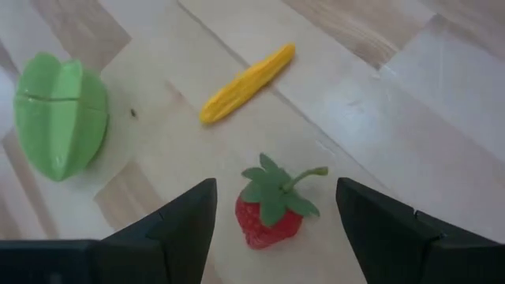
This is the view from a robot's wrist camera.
**Question:** Which of the yellow banana at x=239, y=91 or the red strawberry at x=272, y=209 would a wiper moving downward from the image's top border reach sooner?
A) the red strawberry
B) the yellow banana
**Answer:** B

**Question:** If each object's y is its pixel distance from the top edge of the image, which is nearer zero, the yellow banana at x=239, y=91 or the red strawberry at x=272, y=209?
A) the yellow banana
B) the red strawberry
**Answer:** A

